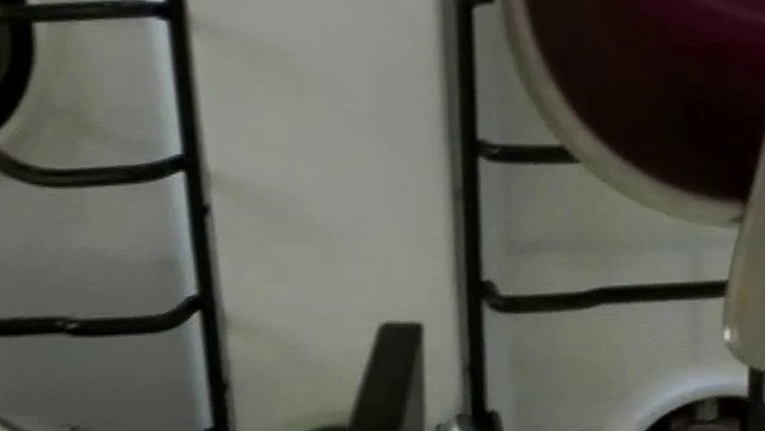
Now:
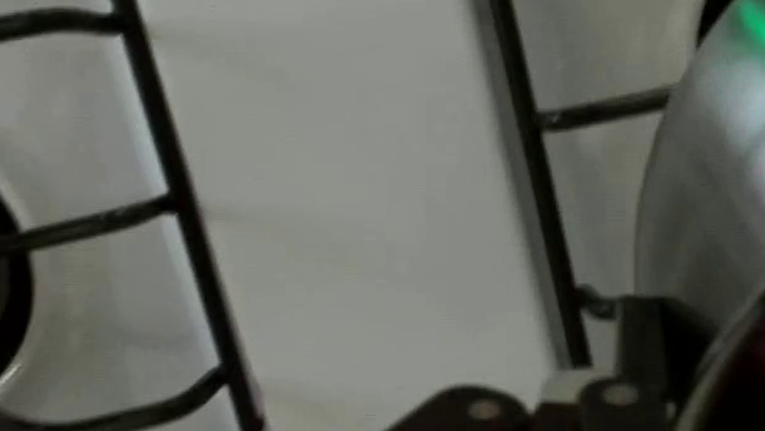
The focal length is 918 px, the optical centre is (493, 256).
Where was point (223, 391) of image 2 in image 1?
[180, 175]
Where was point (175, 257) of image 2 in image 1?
[160, 60]
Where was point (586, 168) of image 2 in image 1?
[507, 49]
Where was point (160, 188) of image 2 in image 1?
out of view
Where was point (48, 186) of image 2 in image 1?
out of view
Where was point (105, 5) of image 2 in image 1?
out of view
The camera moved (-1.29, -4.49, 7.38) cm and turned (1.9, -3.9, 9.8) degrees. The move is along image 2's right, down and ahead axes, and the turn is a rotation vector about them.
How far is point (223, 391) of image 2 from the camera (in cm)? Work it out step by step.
In image 1: (180, 175)
Lens distortion: small
With the camera's turn undone = (180, 175) rotated by (-1.9, 3.9, -9.8) degrees = (242, 255)
Parallax in y = 255 - 391 = -136 px
Pixels from centre = 255 - 256 = -1 px
Depth = (focal length · move down - pixels from centre · move ahead) / parallax = (918 · (-4.49) - (-1) · 7.38) / (-136) = (-4121.82 - (-7.38)) / (-136) = -4114.44 / (-136) = 30.3 cm
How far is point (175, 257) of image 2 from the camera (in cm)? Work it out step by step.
In image 1: (160, 60)
Lens distortion: small
With the camera's turn undone = (160, 60) rotated by (-1.9, 3.9, -9.8) degrees = (206, 148)
Parallax in y = 148 - 257 = -109 px
Pixels from centre = 148 - 256 = -108 px
Depth = (focal length · move down - pixels from centre · move ahead) / parallax = (918 · (-4.49) - (-108) · 7.38) / (-109) = (-4121.82 - (-797.04)) / (-109) = -3324.78 / (-109) = 30.5 cm
